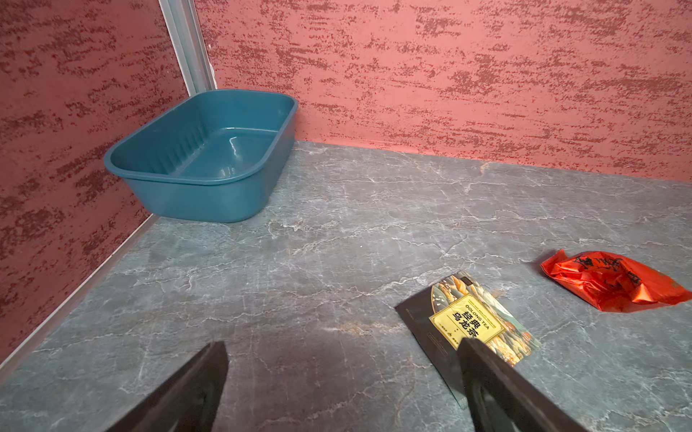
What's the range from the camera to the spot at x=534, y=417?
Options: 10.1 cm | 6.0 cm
6.0 cm
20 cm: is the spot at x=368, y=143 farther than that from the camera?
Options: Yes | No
Yes
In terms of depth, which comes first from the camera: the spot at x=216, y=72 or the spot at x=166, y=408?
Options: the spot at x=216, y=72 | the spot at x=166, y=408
the spot at x=166, y=408
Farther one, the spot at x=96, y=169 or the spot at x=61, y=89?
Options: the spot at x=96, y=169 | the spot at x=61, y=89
the spot at x=96, y=169
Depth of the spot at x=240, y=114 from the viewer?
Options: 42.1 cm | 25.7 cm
42.1 cm
